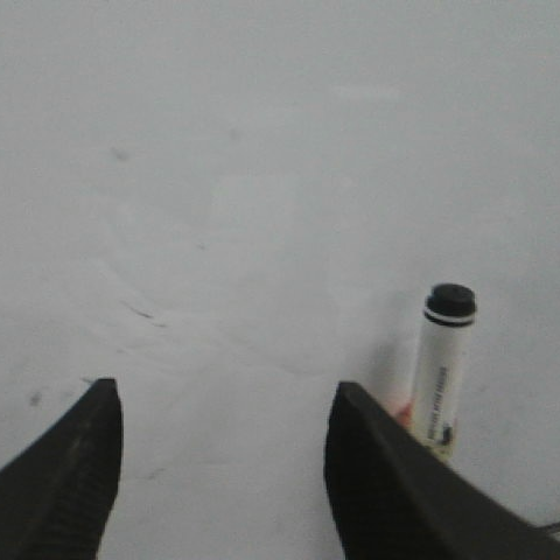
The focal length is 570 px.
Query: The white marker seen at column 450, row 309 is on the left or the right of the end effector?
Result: Confirmed: right.
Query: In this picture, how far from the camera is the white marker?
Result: I'd say 19.1cm.
